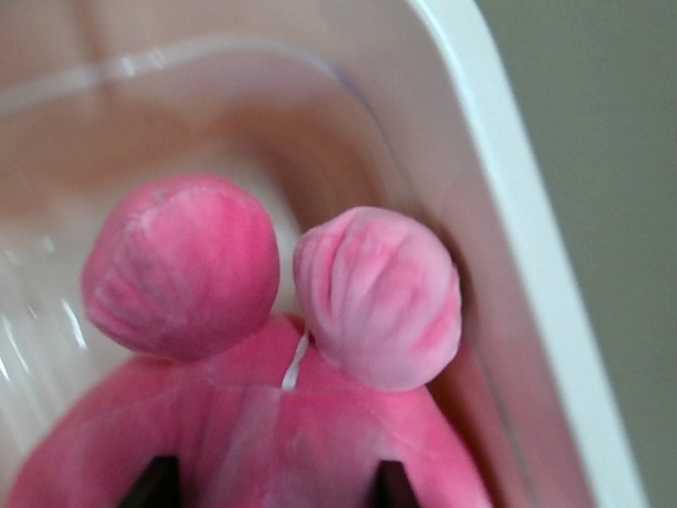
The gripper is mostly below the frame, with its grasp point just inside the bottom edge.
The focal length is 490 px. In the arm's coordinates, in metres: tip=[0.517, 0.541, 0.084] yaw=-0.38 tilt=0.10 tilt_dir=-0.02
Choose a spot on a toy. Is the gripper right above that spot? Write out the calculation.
Toy: at (286, 417)
Where the gripper would land: (281, 483)
Error right in the image ≈ 0.002 m
Error up in the image ≈ 0.025 m
Image right, in the arm's axes = (cos(yaw), sin(yaw)) = (cos(-0.38), sin(-0.38)) = (0.929, -0.371)
Image up, in the arm's axes = (-sin(yaw), cos(yaw)) = (0.371, 0.929)
Move = error right × image right + error up × image up = 0.002 × (0.929, -0.371) + 0.025 × (0.371, 0.929) = (0.011, 0.022) m
New position = tip + move = (0.517, 0.541) + (0.011, 0.022) = (0.528, 0.563) m
Length of the move = √(0.011² + 0.022²) = 0.025 m
Lined up (within 0.02 m)? 0.025 ≥ 0.02, so no
